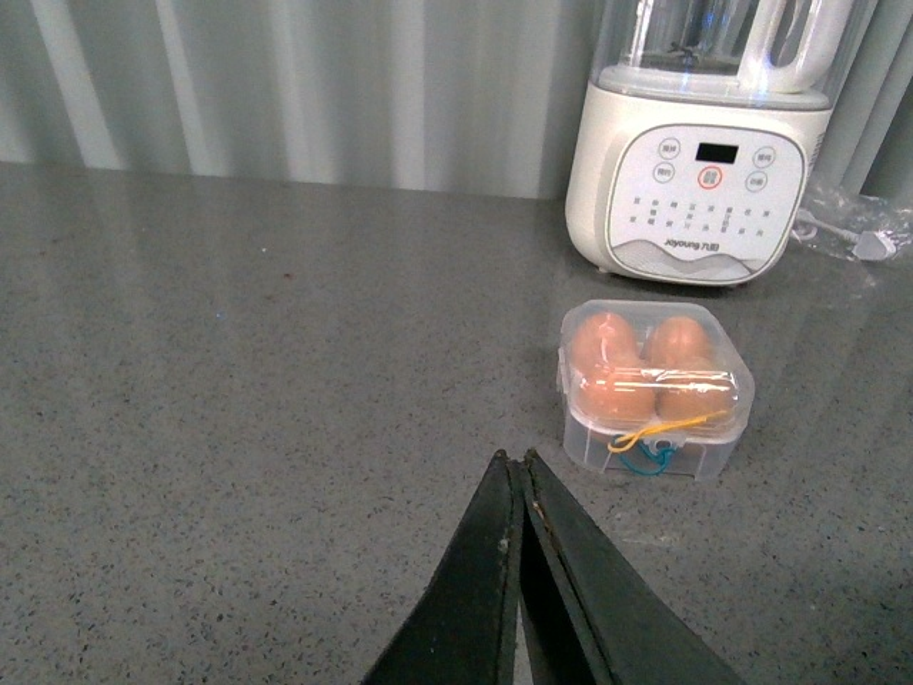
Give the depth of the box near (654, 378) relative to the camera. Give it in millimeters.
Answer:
300
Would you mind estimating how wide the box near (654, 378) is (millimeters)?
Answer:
103
